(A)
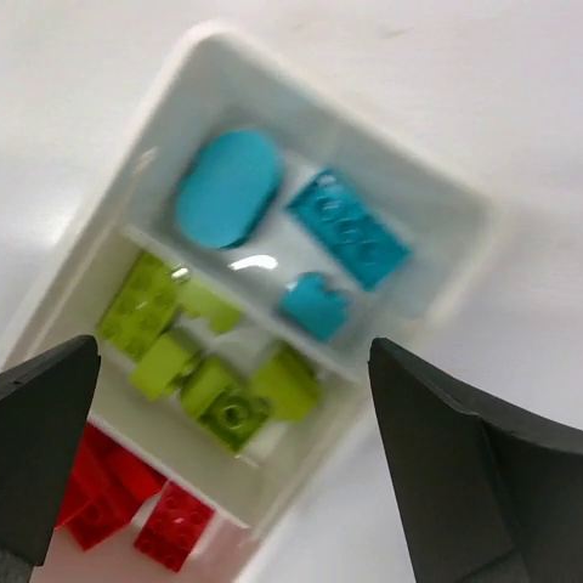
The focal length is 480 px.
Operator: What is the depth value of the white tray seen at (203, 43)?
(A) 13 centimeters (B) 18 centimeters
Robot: (B) 18 centimeters
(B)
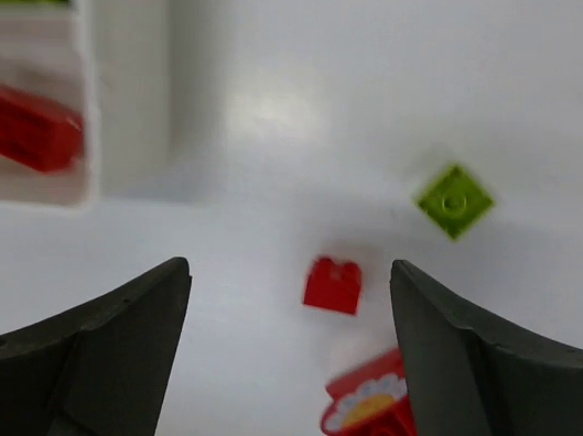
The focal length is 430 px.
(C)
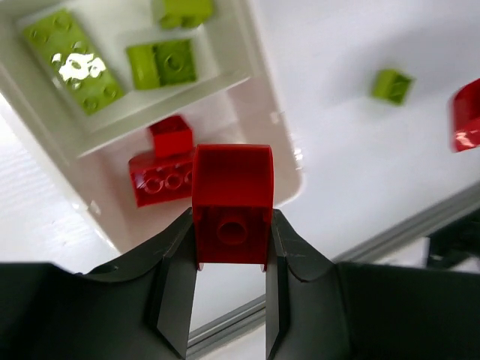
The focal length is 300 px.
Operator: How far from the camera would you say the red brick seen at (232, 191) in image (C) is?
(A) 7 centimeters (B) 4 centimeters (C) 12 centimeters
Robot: (C) 12 centimeters
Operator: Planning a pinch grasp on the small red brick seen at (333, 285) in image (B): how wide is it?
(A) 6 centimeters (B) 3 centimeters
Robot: (B) 3 centimeters
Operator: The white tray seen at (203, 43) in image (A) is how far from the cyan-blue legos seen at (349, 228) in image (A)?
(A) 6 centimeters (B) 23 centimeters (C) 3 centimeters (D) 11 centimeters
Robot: (D) 11 centimeters
